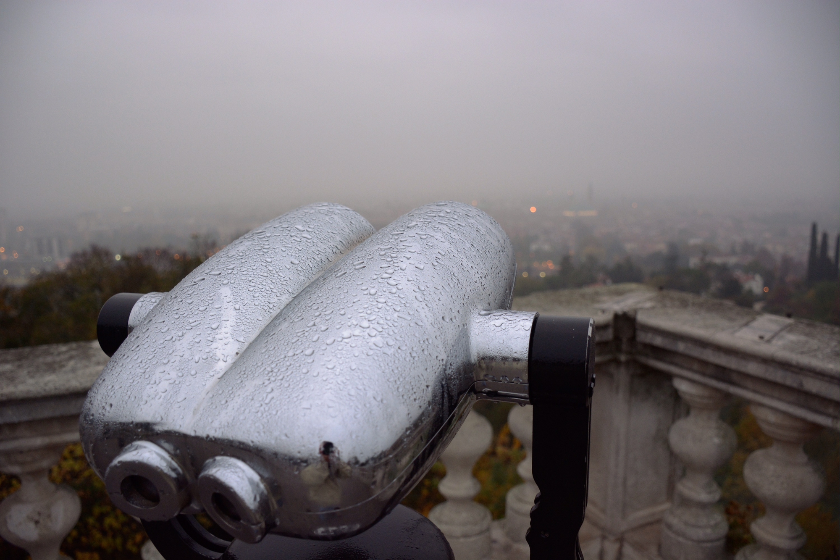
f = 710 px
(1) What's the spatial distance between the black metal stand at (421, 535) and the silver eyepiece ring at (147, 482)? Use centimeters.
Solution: approx. 31.1 centimeters
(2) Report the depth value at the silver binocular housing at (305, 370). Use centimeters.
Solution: approx. 56.5 centimeters
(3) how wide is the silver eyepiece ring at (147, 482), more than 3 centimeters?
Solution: yes
